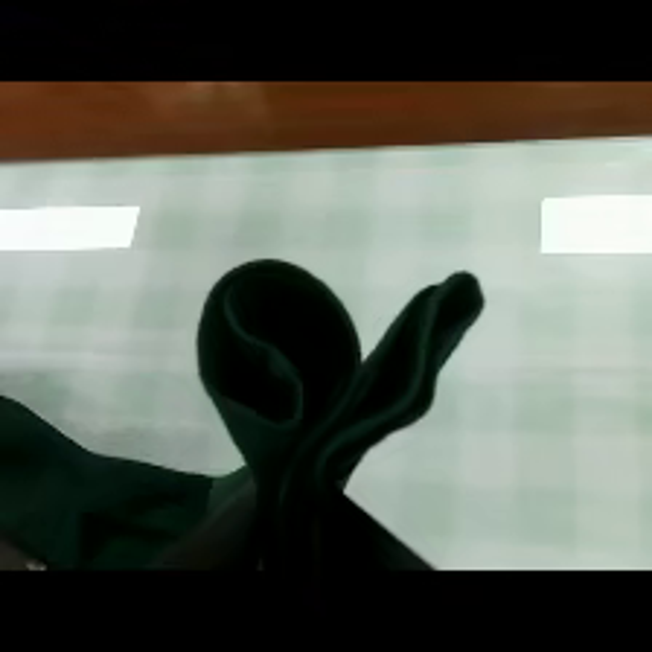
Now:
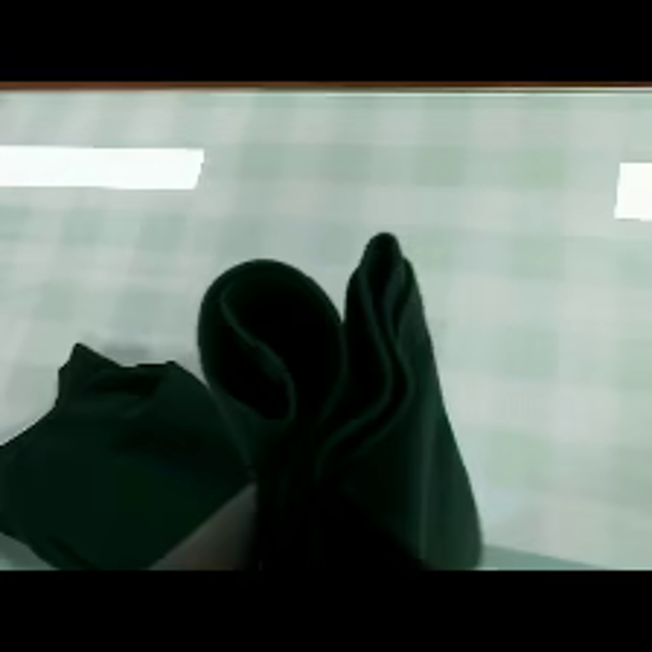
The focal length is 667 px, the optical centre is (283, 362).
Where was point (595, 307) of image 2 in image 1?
[495, 354]
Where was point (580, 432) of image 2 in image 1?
[492, 478]
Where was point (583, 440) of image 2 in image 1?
[496, 486]
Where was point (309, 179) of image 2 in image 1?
[216, 246]
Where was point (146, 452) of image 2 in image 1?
[63, 539]
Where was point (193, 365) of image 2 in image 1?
[110, 442]
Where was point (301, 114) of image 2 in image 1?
[204, 185]
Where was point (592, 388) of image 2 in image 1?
[499, 434]
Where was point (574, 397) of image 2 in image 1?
[484, 444]
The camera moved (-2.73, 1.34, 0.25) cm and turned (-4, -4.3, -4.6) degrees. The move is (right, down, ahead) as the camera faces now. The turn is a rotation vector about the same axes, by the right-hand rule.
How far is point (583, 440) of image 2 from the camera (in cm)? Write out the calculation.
Same point in image 1: (496, 486)
Lens distortion: small
With the camera's turn undone = (496, 486) rotated by (4, 4.3, 4.6) degrees = (541, 460)
Shift in x = 541 - 583 = -42 px
Pixels from centre = 541 - 283 = 258 px
Depth = (focal length * move right - pixels from centre * move ahead) / shift = (667 * (-2.73) - 258 * 0.25) / (-42) = (-1820.91 - 64.5) / (-42) = -1885.41 / (-42) = 44.9 cm
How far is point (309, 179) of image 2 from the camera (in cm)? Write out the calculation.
Same point in image 1: (216, 246)
Lens distortion: small
With the camera's turn undone = (216, 246) rotated by (4, 4.3, 4.6) degrees = (277, 195)
Shift in x = 277 - 309 = -32 px
Pixels from centre = 277 - 283 = -6 px
Depth = (focal length * move right - pixels from centre * move ahead) / shift = (667 * (-2.73) - (-6) * 0.25) / (-32) = (-1820.91 - (-1.5)) / (-32) = -1819.41 / (-32) = 56.9 cm
